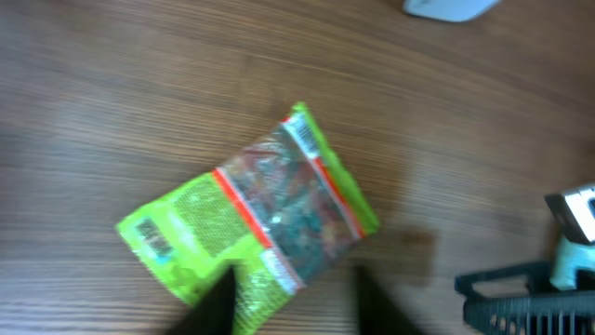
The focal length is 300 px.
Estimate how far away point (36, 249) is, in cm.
22.1
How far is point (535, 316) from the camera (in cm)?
18.6
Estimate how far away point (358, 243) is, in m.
0.299
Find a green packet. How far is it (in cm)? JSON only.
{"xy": [271, 214], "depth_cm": 25.3}
